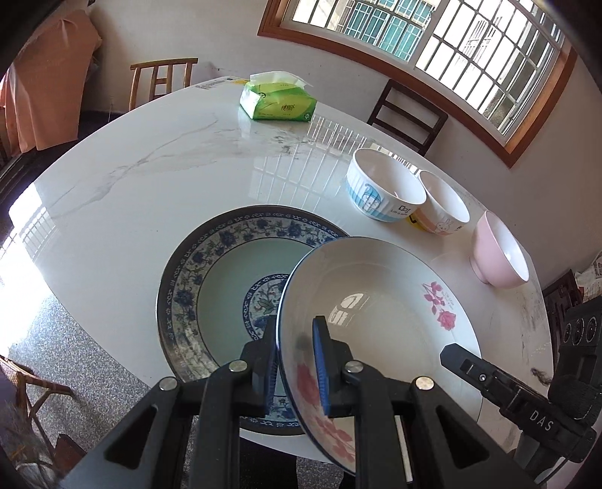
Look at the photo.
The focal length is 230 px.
farther item, the bench located at (x=150, y=181) vs the rose-patterned plate located at (x=376, y=300):
bench
farther item, the surface at (x=245, y=301) vs the surface at (x=377, y=199):
surface at (x=377, y=199)
farther item, the blue-patterned plate located at (x=225, y=271) vs the surface at (x=391, y=103):
surface at (x=391, y=103)
farther item, the surface at (x=452, y=270) vs the surface at (x=137, y=268):
surface at (x=452, y=270)
farther item, the surface at (x=361, y=280) vs the surface at (x=142, y=156):
surface at (x=142, y=156)
estimated 3D distance, the surface at (x=391, y=103) to the rose-patterned plate located at (x=376, y=300) (inches):
43.0
